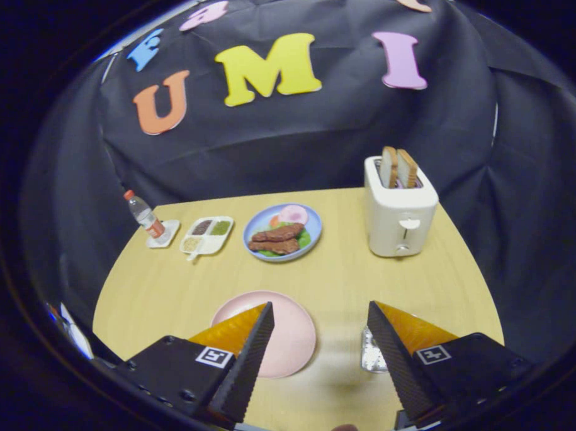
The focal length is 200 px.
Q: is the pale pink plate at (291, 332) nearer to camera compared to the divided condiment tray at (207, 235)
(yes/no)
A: yes
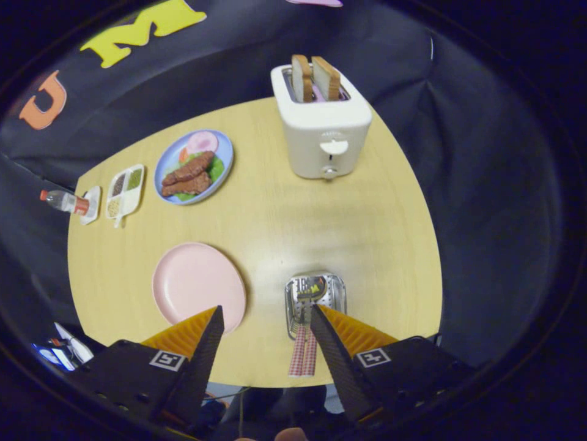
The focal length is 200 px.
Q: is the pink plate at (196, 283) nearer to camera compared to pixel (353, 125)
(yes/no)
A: no
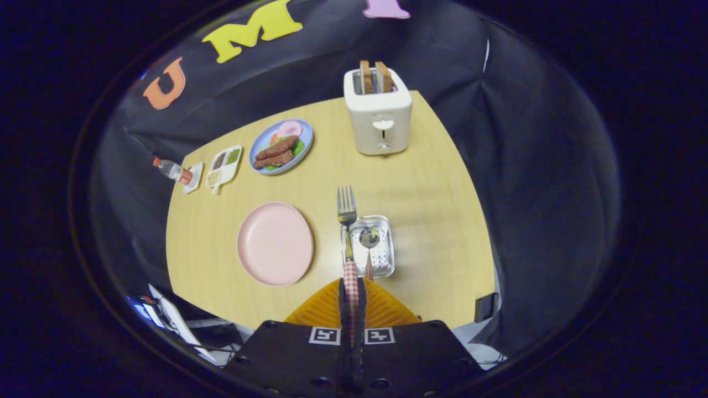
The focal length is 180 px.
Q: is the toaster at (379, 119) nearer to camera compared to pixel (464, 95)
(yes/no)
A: yes
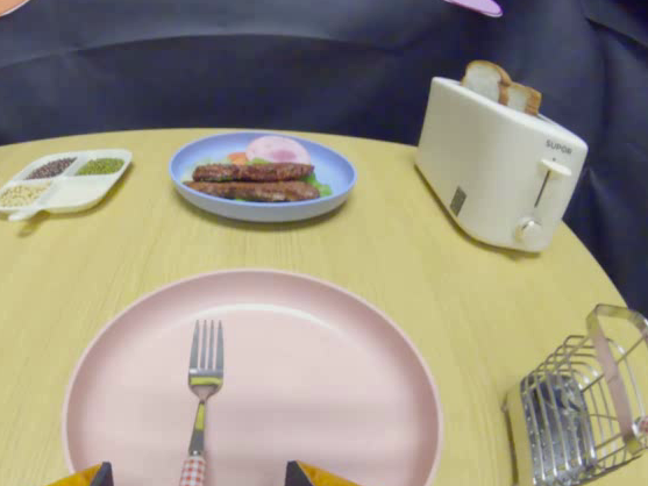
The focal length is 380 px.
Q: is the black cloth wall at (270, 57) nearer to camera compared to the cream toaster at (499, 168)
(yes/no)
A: no
